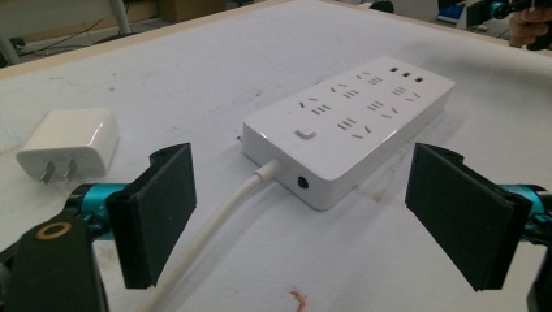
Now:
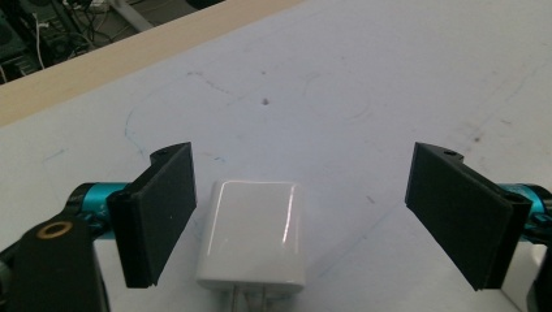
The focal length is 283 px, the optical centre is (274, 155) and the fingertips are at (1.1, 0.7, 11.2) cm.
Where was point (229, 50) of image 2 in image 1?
[90, 64]
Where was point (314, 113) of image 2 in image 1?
[147, 92]
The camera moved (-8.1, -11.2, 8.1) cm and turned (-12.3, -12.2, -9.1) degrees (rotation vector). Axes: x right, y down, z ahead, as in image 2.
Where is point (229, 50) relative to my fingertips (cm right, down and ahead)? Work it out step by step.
Match in image 1: (90, 64)
Lens distortion: small
Corrected for the turn = (90, 64) rotated by (12.3, 12.2, 9.1) degrees = (173, -19)
Shift in y = -19 - 50 = -69 px
Pixels from centre = -19 - 155 = -174 px
Depth = (focal length × move down - pixels from centre × move ahead) / shift = (283 × (-11.2) - (-174) × 8.1) / (-69) = (-3169.6 - (-1409.4)) / (-69) = -1760.2 / (-69) = 25.5 cm
Right of the camera = (x - centre x) × depth / focal length = (229 - 274) × 25.5 / 283 = -4.1 cm
Down from the camera = (y - centre y) × depth / focal length = (50 - 155) × 25.5 / 283 = -9.5 cm
Offset = (right, down, depth) - fingertips = (-4.1, -9.5, 25.5) - (1.1, 0.7, 11.2) = (-5.2, -10.2, 14.3) cm
Between the fingers? no
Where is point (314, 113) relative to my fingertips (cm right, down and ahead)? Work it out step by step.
Match in image 1: (147, 92)
Lens distortion: small
Corrected for the turn = (147, 92) rotated by (12.3, 12.2, 9.1) degrees = (223, 15)
Shift in y = 15 - 113 = -98 px
Pixels from centre = 15 - 155 = -140 px
Depth = (focal length × move down - pixels from centre × move ahead) / shift = (283 × (-11.2) - (-140) × 8.1) / (-98) = (-3169.6 - (-1134)) / (-98) = -2035.6 / (-98) = 20.8 cm
Right of the camera = (x - centre x) × depth / focal length = (314 - 274) × 20.8 / 283 = 2.9 cm
Down from the camera = (y - centre y) × depth / focal length = (113 - 155) × 20.8 / 283 = -3.1 cm
Offset = (right, down, depth) - fingertips = (2.9, -3.1, 20.8) - (1.1, 0.7, 11.2) = (1.8, -3.8, 9.6) cm
Between the fingers? no
